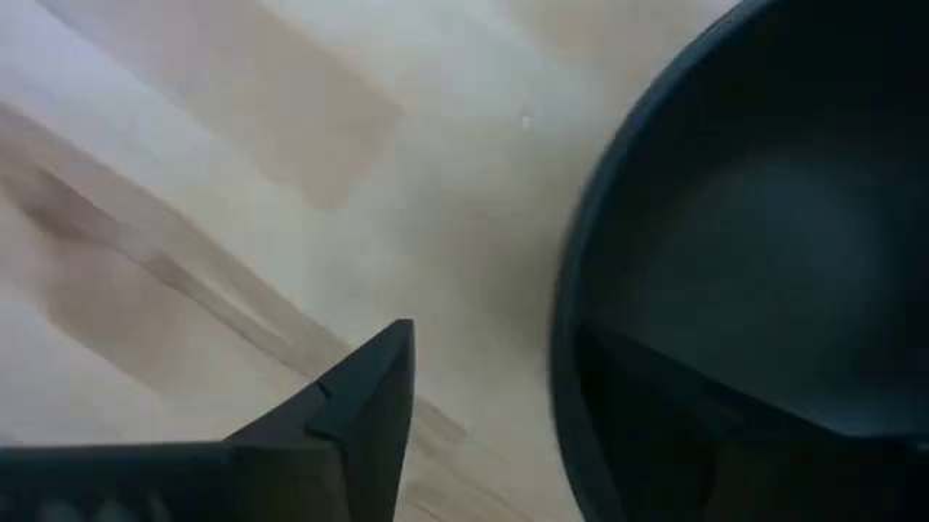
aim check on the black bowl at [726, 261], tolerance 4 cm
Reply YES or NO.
NO.
